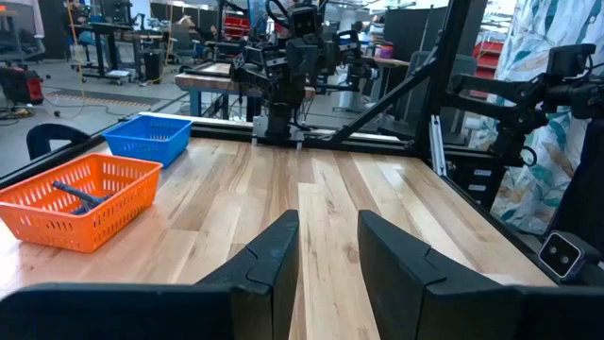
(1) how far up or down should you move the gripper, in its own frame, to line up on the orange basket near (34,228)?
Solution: 0.110 metres down
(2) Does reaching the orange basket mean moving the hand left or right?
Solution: Left
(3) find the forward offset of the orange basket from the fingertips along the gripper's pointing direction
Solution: About 0.184 metres
